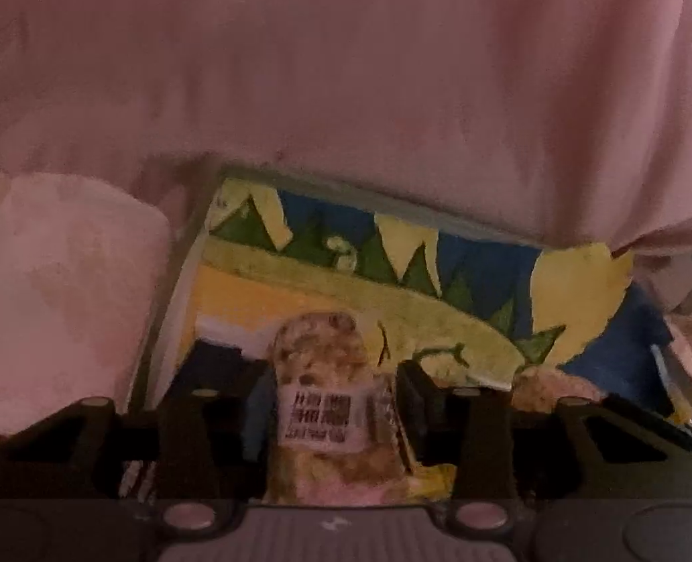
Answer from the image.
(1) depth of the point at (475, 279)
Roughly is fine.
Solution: Looking through the camera, the point at (475, 279) is about 15 inches away.
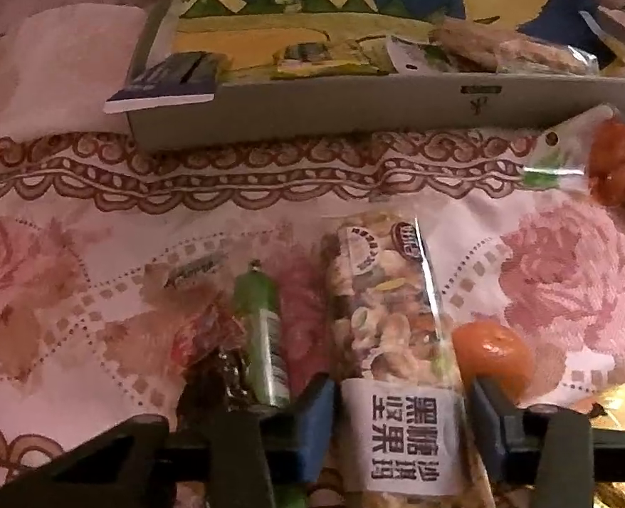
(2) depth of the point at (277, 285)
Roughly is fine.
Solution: Looking through the camera, the point at (277, 285) is about 8 inches away.
